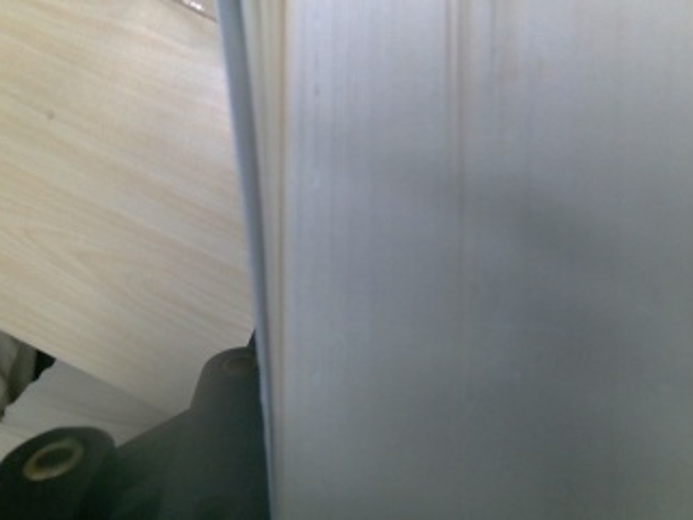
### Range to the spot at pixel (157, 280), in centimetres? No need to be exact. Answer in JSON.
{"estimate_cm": 32}

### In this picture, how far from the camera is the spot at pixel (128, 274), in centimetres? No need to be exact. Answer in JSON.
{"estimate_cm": 32}

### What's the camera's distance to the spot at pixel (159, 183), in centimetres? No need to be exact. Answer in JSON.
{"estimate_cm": 32}

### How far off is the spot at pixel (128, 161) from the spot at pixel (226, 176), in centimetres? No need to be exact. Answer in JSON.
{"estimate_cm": 7}

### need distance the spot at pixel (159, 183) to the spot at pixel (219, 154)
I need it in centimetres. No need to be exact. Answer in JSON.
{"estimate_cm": 5}

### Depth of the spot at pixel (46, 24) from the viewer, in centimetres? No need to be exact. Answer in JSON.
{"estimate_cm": 33}

